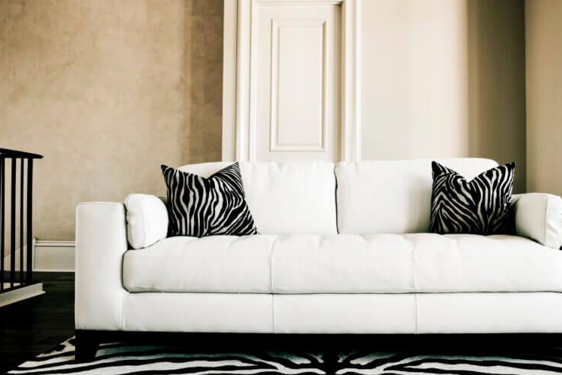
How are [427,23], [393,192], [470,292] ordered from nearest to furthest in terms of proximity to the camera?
1. [470,292]
2. [393,192]
3. [427,23]

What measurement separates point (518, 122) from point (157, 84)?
311 centimetres

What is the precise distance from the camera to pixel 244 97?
144 inches

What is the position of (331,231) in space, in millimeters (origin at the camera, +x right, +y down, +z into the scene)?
(254, 220, 2235)

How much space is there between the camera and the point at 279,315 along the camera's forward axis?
1633 millimetres

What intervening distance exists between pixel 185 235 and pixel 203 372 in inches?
23.9

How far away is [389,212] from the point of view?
220 cm

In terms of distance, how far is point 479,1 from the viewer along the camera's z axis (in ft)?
11.4

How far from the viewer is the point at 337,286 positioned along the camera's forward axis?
161 cm

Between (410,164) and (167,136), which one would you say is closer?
(410,164)

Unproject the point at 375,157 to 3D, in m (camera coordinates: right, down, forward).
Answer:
(0.76, -0.24, 3.56)

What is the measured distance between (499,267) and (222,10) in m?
3.47

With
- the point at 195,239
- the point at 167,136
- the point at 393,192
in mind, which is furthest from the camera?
the point at 167,136

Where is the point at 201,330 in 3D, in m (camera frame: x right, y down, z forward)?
(-0.28, 0.52, 1.67)

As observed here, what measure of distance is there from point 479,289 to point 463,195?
0.51 metres

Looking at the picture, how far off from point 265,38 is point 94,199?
82.9 inches

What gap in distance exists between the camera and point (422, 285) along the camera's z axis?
5.17 ft

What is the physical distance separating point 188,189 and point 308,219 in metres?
0.60

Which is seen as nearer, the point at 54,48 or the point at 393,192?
the point at 393,192

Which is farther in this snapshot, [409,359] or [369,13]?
[369,13]

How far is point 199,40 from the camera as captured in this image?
4.18 meters

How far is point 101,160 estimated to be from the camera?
427 centimetres

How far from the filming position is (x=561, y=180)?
278 centimetres
